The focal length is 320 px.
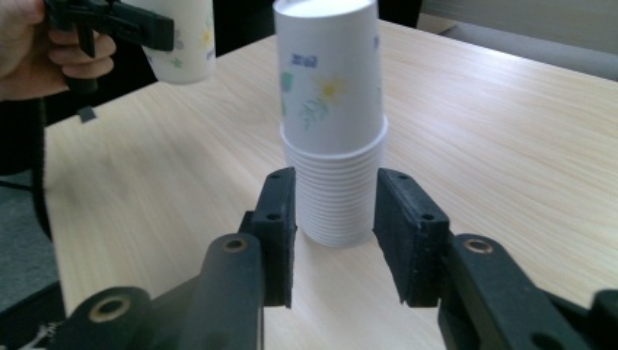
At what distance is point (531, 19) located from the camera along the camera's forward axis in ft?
4.610

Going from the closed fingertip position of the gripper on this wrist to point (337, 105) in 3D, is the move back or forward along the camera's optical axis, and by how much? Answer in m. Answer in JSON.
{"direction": "forward", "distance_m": 0.058}

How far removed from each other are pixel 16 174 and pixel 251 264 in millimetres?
1901

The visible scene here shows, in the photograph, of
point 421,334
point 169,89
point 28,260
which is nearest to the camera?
point 421,334

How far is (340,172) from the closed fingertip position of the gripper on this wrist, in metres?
0.087

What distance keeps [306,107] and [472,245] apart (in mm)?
124

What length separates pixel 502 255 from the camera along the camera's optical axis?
66 millimetres

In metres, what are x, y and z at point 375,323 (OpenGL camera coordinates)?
(0.046, -0.102, -0.217)

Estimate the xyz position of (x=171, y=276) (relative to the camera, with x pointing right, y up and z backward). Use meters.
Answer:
(-0.114, -0.085, -0.263)

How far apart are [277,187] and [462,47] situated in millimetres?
510

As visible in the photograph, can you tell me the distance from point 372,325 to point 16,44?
0.346m

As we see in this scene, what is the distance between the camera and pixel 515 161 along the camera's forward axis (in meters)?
0.308

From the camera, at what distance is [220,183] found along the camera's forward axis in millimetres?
335

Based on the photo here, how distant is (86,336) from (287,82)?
0.486 ft

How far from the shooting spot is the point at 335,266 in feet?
0.826

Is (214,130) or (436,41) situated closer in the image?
(214,130)

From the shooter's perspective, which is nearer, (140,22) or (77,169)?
(140,22)

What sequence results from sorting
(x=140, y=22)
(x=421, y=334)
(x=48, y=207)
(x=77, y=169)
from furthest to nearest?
1. (x=77, y=169)
2. (x=48, y=207)
3. (x=140, y=22)
4. (x=421, y=334)

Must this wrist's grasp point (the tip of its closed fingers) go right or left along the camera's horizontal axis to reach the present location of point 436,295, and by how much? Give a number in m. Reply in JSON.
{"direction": "right", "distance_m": 0.023}

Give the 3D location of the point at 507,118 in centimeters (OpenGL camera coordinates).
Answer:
(22.4, 6.3, -35.4)

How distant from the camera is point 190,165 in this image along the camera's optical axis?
14.26 inches

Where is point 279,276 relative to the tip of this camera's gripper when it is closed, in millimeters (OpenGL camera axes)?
(-16, -18, 35)

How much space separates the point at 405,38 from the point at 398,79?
0.140m

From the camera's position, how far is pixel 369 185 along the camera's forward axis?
21.7 cm

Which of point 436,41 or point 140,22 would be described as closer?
point 140,22

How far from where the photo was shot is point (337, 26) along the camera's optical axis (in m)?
0.147

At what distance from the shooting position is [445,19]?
1.817 metres
